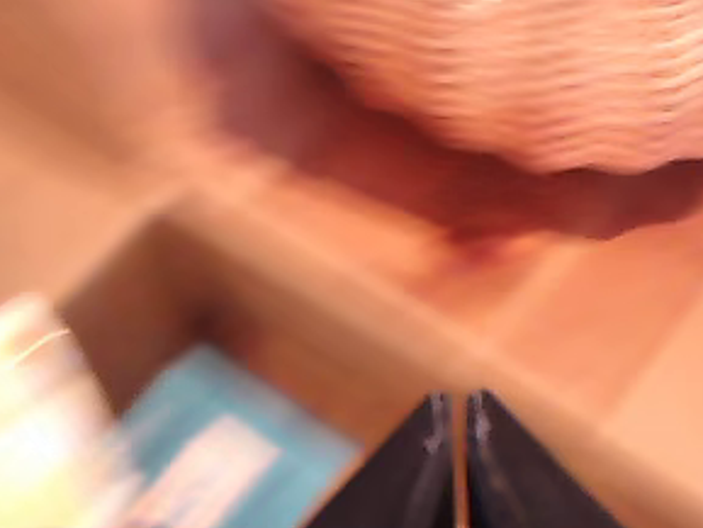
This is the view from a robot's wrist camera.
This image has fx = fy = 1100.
pixel column 390, row 220 depth estimate:
36 centimeters
spatial distance pixel column 390, row 220 to pixel column 490, row 98:
6 centimeters
pixel column 580, row 346 depth value:
33 centimeters
pixel column 280, row 436 camera distance:
32 centimeters
